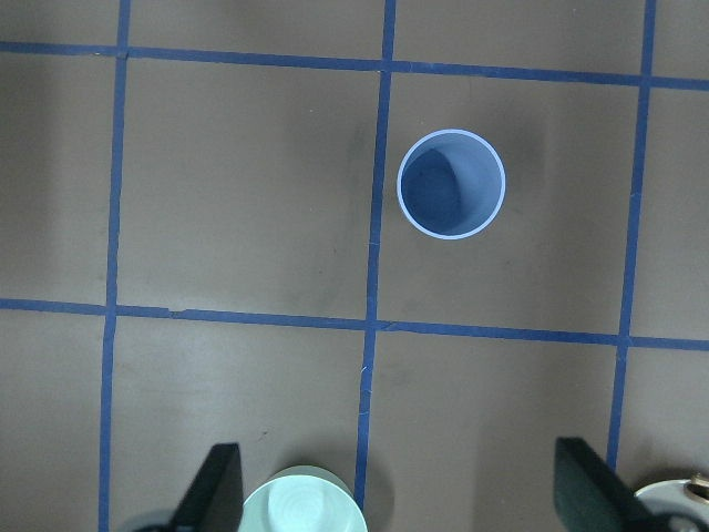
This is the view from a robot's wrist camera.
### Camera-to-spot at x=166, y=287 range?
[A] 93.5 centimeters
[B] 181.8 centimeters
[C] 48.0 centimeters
C

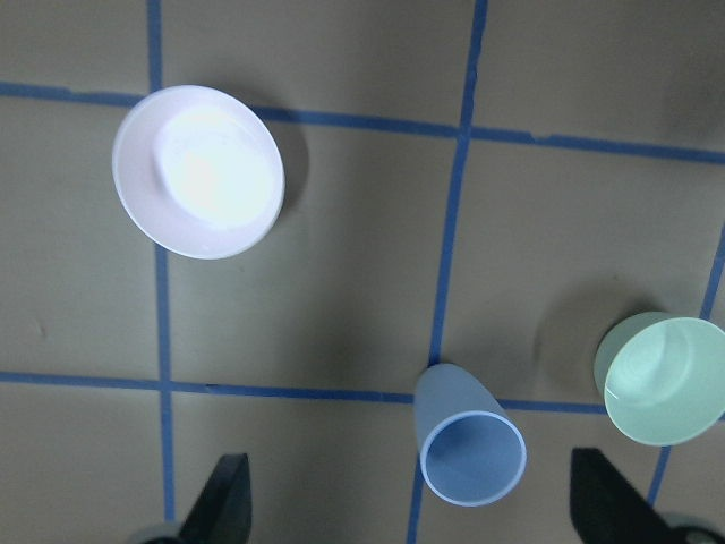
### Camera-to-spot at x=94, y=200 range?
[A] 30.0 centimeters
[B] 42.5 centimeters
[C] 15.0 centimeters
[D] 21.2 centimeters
B

